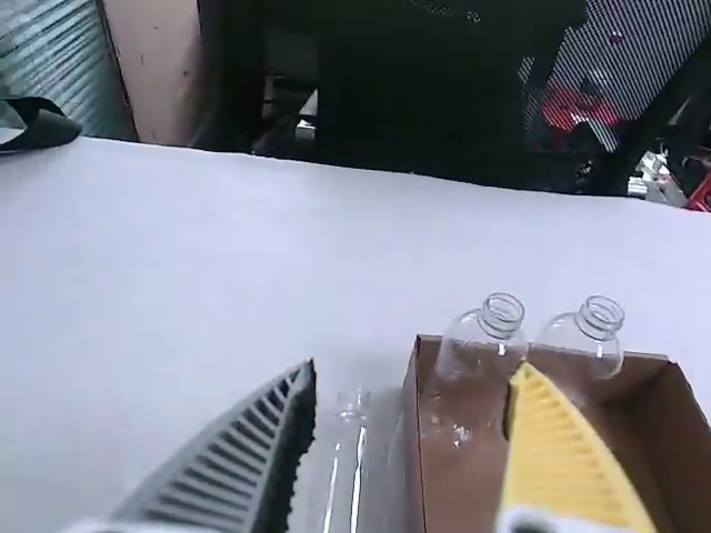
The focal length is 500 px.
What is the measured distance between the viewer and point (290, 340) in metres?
0.325

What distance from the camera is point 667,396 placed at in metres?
0.289

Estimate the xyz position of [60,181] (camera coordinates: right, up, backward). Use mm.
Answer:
(-252, 74, -430)

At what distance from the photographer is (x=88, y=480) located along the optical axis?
0.254m

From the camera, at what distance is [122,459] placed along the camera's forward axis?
264 millimetres

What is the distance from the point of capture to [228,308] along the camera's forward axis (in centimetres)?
34.0

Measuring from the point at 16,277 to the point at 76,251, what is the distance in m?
0.041

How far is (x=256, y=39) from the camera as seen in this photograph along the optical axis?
1.669 meters

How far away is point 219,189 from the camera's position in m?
0.438

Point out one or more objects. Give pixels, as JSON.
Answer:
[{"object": "clear bottle", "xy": [346, 468]}]

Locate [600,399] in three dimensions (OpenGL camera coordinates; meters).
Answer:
(0.153, -0.081, -0.314)

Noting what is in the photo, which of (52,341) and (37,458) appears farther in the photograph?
(52,341)

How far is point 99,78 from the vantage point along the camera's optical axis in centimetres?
90.7

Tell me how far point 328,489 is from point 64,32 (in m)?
0.856

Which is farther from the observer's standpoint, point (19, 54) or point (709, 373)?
point (19, 54)

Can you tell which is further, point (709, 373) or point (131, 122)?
point (131, 122)

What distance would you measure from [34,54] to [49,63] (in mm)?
33

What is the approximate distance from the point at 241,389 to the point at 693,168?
216.8 centimetres
